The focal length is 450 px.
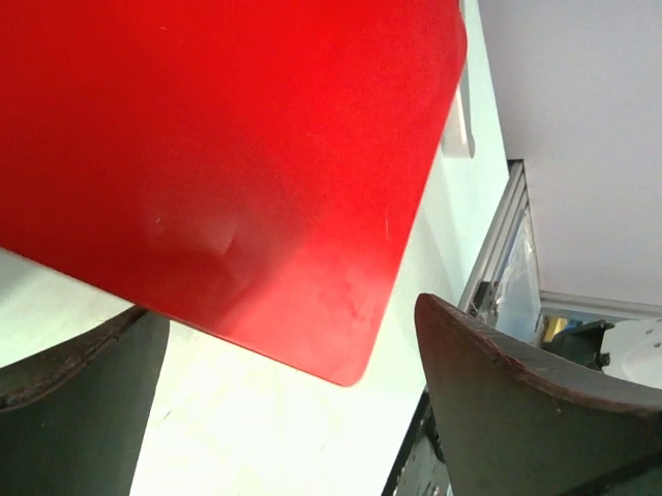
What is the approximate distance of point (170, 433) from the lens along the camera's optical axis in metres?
0.196

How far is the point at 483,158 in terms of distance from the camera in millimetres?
523

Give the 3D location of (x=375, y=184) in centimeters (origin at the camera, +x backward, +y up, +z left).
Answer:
(-18.6, 2.6, -1.8)

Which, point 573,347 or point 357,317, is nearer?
point 357,317

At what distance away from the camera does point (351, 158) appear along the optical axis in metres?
0.173

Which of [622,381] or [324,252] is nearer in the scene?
[622,381]

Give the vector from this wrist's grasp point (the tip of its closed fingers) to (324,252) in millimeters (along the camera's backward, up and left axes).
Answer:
(-16, 16, -11)

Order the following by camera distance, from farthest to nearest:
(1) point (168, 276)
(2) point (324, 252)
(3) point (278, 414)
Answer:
(3) point (278, 414) > (2) point (324, 252) > (1) point (168, 276)

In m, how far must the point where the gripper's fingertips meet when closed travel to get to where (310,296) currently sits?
0.014

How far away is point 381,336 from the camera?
353 mm

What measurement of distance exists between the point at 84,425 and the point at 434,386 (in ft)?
0.299

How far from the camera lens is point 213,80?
124mm

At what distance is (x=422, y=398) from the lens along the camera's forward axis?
1.415 ft

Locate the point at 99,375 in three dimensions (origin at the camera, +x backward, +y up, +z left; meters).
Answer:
(-0.092, -0.028, 0.050)

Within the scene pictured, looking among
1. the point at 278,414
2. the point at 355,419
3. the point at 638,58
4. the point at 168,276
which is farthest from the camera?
the point at 638,58

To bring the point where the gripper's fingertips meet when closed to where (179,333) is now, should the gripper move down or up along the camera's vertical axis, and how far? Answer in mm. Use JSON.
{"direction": "down", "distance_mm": 21}

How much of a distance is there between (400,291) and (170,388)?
8.82 inches

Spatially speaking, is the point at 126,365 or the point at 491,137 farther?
the point at 491,137

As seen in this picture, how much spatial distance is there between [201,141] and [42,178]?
1.67 inches

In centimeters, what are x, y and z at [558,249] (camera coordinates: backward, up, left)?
(-74.6, -0.2, -36.6)

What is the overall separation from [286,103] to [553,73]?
0.519 m

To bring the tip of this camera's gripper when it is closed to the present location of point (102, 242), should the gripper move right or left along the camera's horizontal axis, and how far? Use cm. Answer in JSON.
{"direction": "left", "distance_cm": 4.1}

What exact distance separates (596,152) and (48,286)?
64.7cm

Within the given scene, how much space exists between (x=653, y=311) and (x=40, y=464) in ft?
2.850

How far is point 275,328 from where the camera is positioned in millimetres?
149

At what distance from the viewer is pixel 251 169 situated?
0.447 ft

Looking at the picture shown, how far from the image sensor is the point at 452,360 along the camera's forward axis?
116mm
